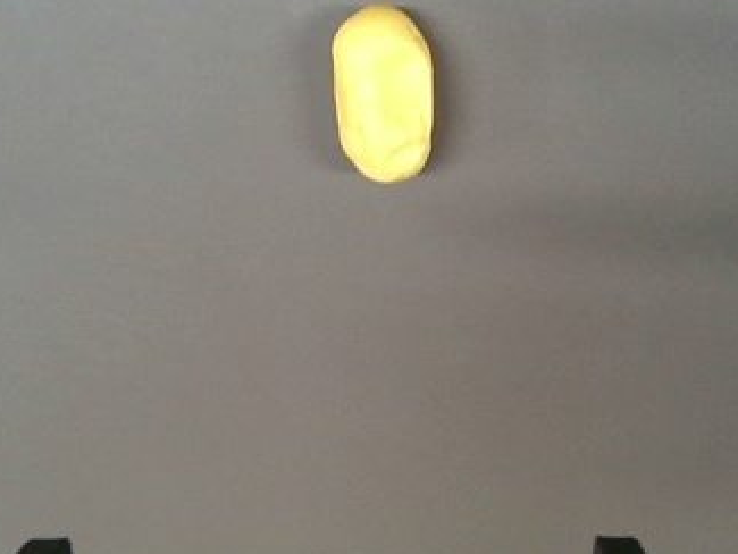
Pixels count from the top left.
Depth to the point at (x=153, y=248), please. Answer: The point at (x=153, y=248) sits about 0.556 metres away.
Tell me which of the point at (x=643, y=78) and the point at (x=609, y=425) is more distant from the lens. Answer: Probably the point at (x=609, y=425).
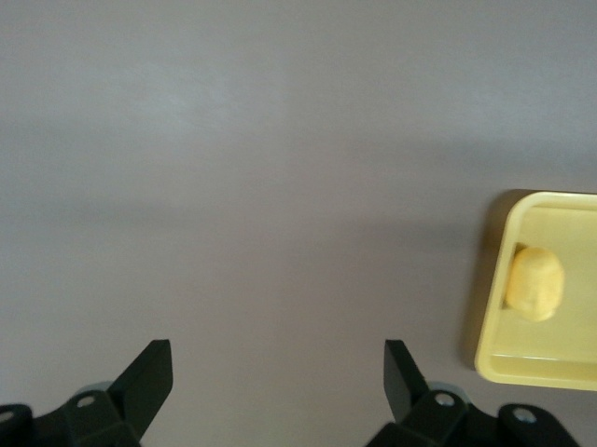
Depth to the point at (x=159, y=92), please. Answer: The point at (x=159, y=92) sits about 0.442 metres away.
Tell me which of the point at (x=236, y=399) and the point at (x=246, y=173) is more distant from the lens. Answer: Probably the point at (x=236, y=399).
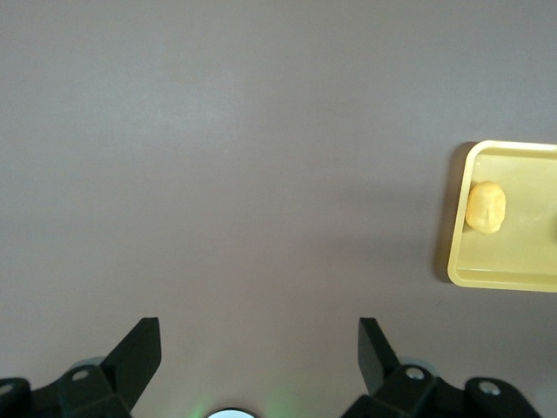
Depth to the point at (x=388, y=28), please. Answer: The point at (x=388, y=28) sits about 0.558 metres away.
